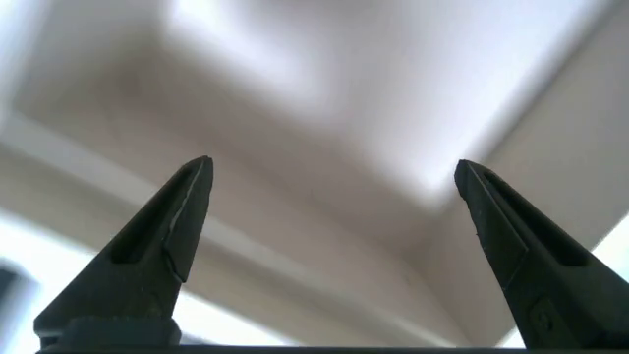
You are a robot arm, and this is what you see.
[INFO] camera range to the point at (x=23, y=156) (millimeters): 140
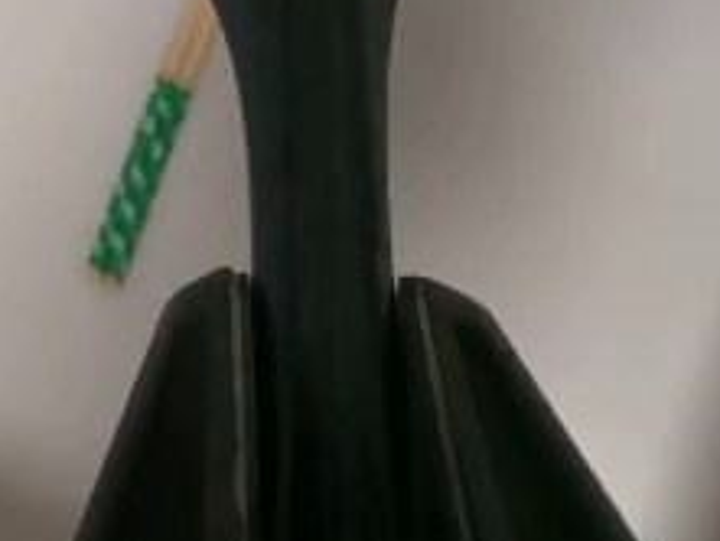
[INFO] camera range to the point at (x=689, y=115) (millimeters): 396
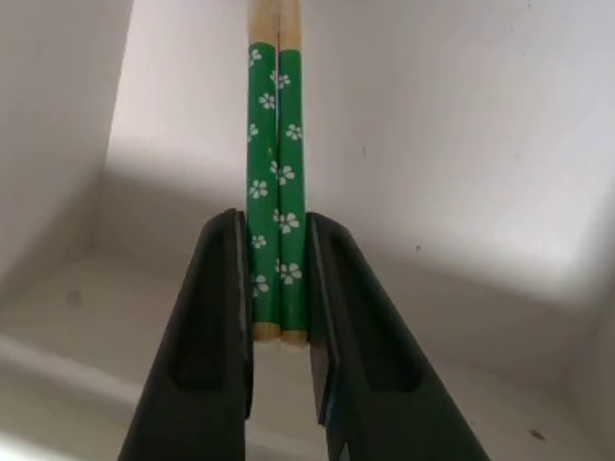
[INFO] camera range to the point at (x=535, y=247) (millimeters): 344
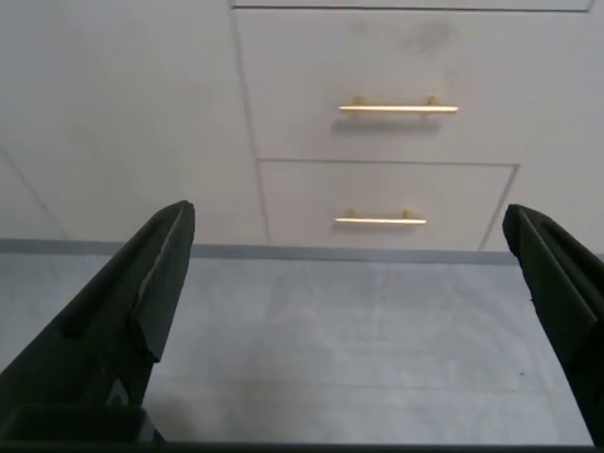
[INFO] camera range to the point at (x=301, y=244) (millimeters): 773
